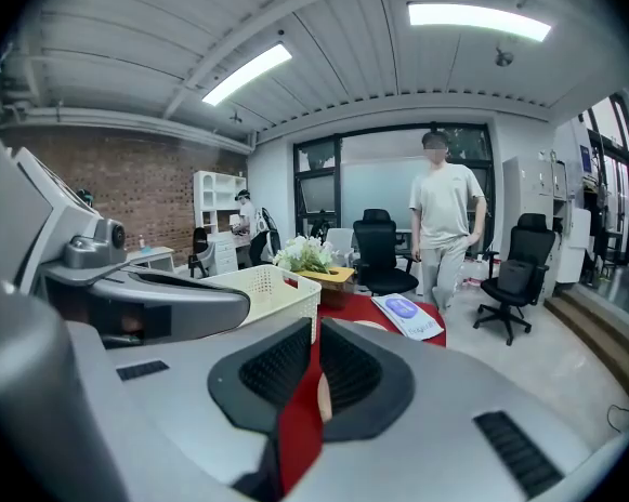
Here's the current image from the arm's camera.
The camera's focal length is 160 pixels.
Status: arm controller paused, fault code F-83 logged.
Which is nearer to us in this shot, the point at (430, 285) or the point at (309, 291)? For the point at (430, 285) versus the point at (309, 291), closer to the camera is the point at (309, 291).
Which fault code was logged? F-83
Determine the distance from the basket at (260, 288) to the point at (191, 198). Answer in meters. Measured point to point, the basket at (260, 288) and the point at (191, 198) are 2.84 metres apart.
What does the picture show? A gripper's view of a red table with a cream basket, white flowers and a white packet, in an office with black chairs and two people.
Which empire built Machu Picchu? The Inca Empire built Machu Picchu.
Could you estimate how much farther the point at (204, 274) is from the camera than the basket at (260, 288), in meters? With the basket at (260, 288) set to zero depth, the point at (204, 274) sits at 1.26 metres.
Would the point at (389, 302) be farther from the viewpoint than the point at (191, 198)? Nope.
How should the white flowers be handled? Gently, without crushing the petals
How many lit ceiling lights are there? Two
